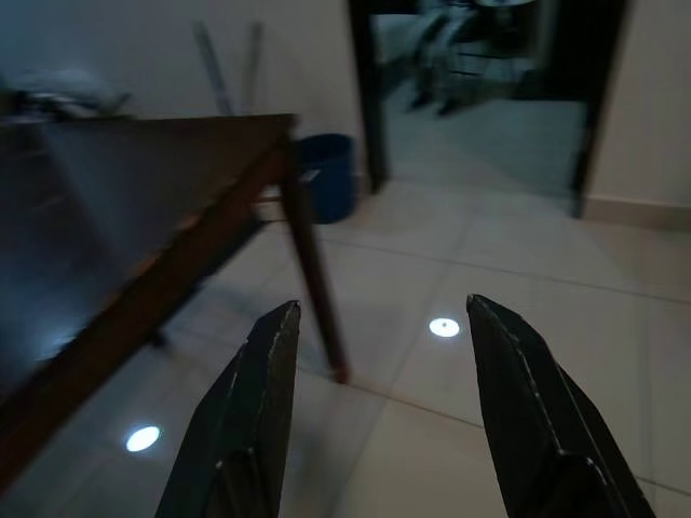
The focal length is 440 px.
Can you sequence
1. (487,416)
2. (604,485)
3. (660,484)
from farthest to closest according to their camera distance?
(660,484) → (487,416) → (604,485)

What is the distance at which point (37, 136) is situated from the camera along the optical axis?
2.911 feet

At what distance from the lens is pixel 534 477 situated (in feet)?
0.234

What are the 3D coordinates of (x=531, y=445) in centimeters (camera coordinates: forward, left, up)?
(7.3, -3.0, -3.1)

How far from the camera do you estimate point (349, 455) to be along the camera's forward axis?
91.6cm

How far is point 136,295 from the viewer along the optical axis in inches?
16.61

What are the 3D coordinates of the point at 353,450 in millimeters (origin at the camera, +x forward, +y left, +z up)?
(925, -11, -402)

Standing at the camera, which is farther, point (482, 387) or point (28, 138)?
point (28, 138)

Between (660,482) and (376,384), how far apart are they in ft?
1.881

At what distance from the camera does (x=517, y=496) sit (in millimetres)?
77

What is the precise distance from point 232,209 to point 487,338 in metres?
0.485

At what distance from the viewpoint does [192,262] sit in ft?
1.592

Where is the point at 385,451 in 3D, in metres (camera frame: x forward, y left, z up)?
(0.910, -0.077, -0.398)

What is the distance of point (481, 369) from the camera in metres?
0.099

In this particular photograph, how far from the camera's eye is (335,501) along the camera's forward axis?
33.48 inches

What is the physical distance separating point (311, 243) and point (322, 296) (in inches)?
4.85

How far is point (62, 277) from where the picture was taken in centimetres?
44.5

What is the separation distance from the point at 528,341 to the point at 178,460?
6.6 centimetres

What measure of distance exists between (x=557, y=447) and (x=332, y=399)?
1.017m

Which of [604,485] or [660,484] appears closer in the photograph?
[604,485]

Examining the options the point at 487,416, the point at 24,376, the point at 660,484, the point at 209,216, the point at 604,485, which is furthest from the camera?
the point at 660,484

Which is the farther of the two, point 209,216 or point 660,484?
point 660,484

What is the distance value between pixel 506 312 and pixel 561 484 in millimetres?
39
